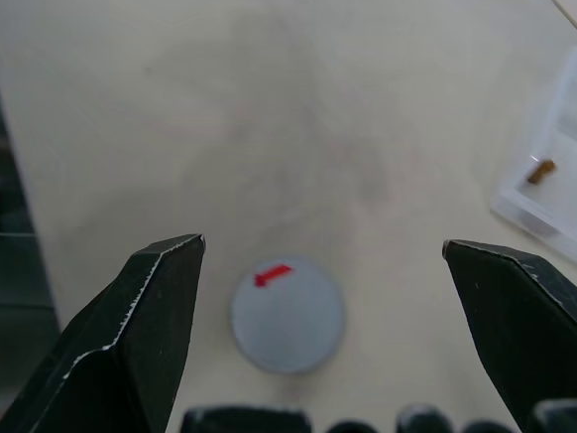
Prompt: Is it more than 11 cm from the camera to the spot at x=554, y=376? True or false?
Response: false

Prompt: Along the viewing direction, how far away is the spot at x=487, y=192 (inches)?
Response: 9.0 in

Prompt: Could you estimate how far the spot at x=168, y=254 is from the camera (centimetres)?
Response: 7.9 cm

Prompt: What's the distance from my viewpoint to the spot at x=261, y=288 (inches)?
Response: 7.2 in

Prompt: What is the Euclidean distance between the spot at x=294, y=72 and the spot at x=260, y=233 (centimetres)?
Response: 10.9 cm

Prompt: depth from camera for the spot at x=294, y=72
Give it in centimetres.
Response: 24.0 cm

